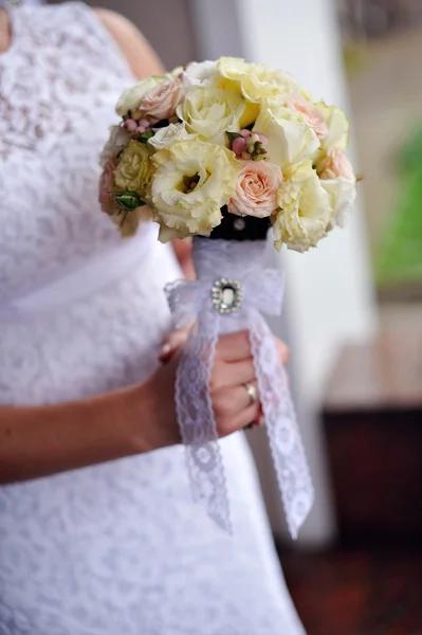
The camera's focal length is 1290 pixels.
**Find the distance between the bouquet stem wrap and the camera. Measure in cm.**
Roughly 109.7cm from the viewpoint.

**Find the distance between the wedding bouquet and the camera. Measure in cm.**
Roughly 97.4cm from the viewpoint.

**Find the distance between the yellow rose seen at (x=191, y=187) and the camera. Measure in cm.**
Roughly 97.8cm from the viewpoint.

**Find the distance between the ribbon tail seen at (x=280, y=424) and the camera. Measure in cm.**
Roughly 114.0cm from the viewpoint.

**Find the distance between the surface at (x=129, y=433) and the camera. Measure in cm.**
Roughly 109.9cm from the viewpoint.

